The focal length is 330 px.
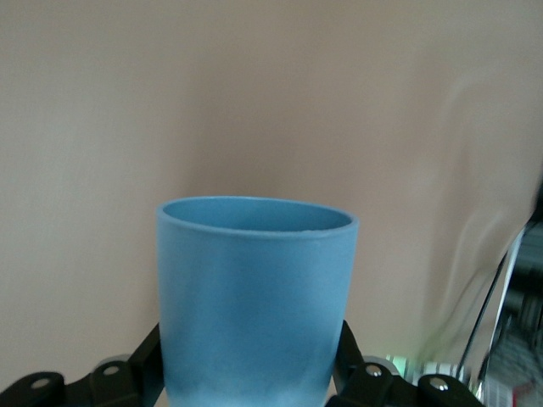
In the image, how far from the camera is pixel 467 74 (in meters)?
0.564

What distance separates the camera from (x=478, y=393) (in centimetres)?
63.5

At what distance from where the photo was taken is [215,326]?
10.3 centimetres

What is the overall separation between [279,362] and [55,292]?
0.332m

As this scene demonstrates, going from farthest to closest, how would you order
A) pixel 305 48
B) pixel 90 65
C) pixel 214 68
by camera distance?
pixel 305 48 > pixel 214 68 > pixel 90 65

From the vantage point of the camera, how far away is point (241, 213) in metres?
0.174

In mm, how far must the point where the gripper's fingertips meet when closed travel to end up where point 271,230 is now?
52

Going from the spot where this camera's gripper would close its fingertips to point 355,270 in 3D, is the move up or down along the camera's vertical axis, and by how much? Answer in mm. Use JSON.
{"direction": "down", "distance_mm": 34}

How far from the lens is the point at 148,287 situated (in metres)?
0.378

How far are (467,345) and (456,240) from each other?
20.9 cm

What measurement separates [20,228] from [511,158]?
77.8 cm

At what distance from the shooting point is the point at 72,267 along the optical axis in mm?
346

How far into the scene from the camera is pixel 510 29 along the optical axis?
0.600 meters

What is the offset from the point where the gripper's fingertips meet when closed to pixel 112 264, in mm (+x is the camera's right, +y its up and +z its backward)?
(-168, -2, -197)

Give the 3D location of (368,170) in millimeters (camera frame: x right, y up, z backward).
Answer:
(141, 54, -491)

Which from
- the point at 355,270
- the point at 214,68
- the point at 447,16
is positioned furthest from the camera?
the point at 447,16

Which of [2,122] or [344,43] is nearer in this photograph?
[2,122]

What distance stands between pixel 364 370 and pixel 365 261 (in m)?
0.408

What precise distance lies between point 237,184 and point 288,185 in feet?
0.228

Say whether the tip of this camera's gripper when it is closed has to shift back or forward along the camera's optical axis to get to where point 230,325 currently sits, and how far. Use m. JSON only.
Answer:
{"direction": "back", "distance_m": 0.062}

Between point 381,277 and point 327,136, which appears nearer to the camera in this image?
point 327,136

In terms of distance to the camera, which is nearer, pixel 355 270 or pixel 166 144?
pixel 166 144

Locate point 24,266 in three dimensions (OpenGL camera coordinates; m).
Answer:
(-0.253, -0.060, -0.329)

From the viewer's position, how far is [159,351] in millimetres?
131

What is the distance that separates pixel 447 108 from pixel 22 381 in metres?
0.621

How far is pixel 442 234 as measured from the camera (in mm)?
564

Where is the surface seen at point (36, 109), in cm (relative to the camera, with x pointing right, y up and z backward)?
(-23.7, 9.7, -32.4)
